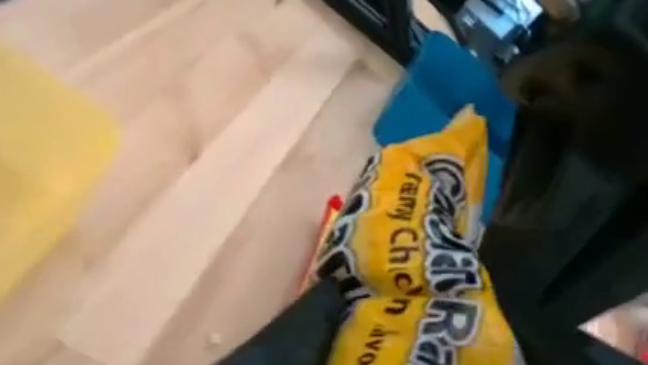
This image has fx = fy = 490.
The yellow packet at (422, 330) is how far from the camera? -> It's about 7.6 cm away.
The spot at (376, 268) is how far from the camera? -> It's about 8.8 cm away.
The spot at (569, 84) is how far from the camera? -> It's about 10.6 cm away.
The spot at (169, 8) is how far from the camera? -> It's about 40.0 cm away.
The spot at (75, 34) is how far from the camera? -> It's about 34.0 cm away.
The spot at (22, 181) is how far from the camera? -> It's about 26.6 cm away.
